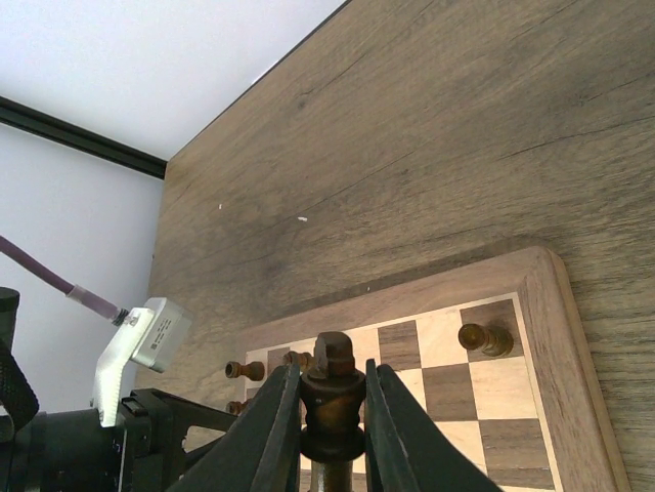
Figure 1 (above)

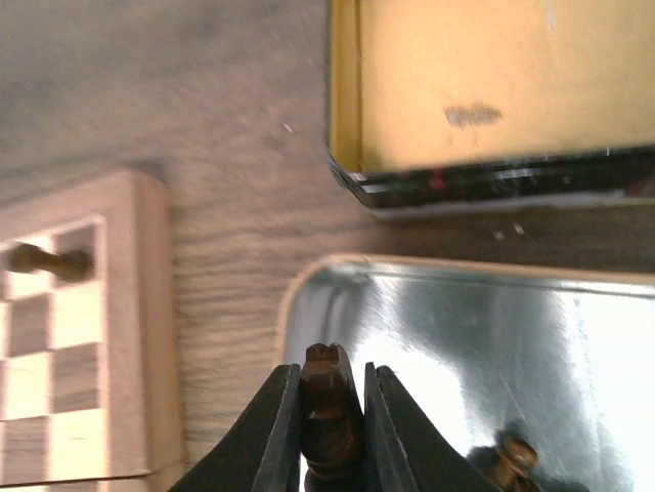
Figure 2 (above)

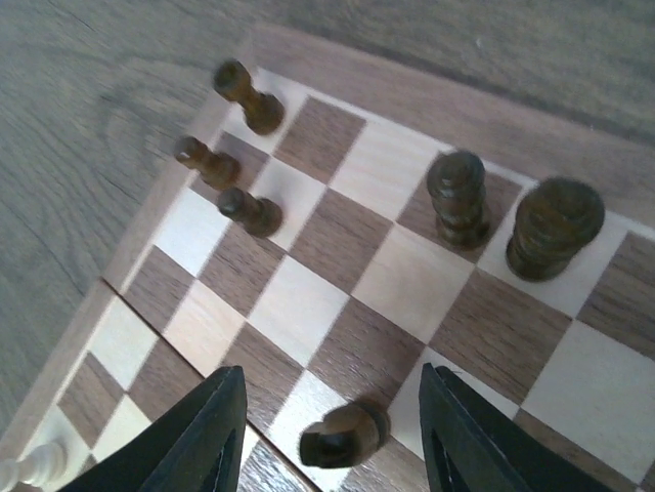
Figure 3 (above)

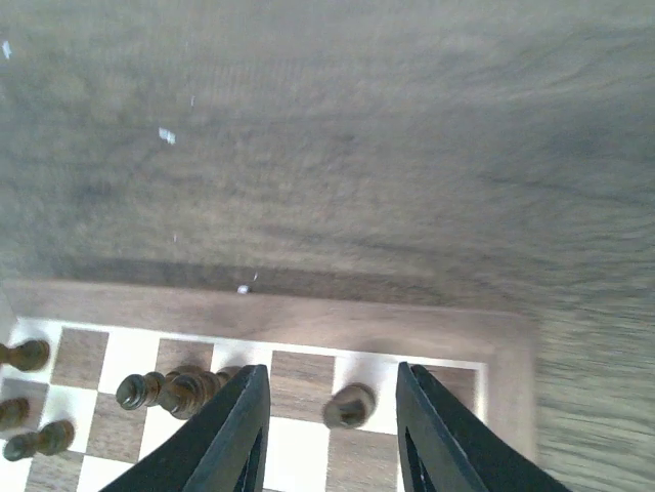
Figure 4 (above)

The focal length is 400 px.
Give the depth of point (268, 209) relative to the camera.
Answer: 9.2 in
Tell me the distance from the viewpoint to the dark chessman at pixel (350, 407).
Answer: 5.6 in
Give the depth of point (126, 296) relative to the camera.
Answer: 8.3 in
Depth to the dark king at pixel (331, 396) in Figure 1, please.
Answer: 3.6 in
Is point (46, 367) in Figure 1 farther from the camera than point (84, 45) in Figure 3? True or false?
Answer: true
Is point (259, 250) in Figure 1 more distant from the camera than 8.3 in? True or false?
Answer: true
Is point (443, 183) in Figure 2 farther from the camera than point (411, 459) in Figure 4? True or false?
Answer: true
